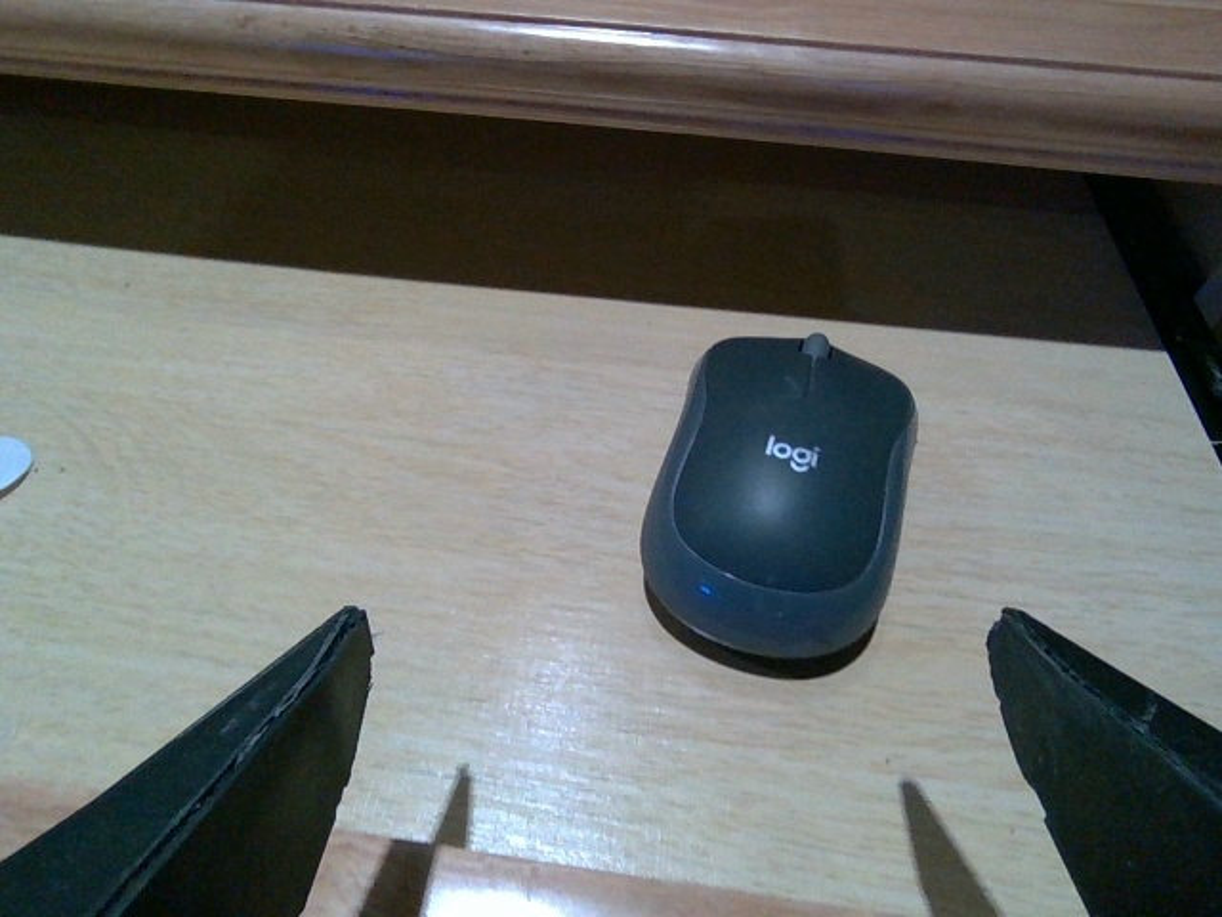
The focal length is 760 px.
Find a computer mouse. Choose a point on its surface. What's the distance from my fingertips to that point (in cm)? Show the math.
Where the fingertips would meet: pixel (671, 638), depth: about 10.0 cm
Computer mouse: pixel (770, 535), depth: about 15.6 cm
Ahead = object depth - fingertip depth = 15.6 - 10.0 = 5.6 cm
Right of the fingertips: about 2.5 cm
Down from the fingertips: about -0.9 cm
Distance = sqrt(ahead^2 + right^2 + down^2) = sqrt(5.6^2 + 2.5^2 + (-0.9)^2) = 6.2 cm
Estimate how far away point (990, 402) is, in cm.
22.3
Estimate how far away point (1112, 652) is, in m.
0.174
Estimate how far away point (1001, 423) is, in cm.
21.8
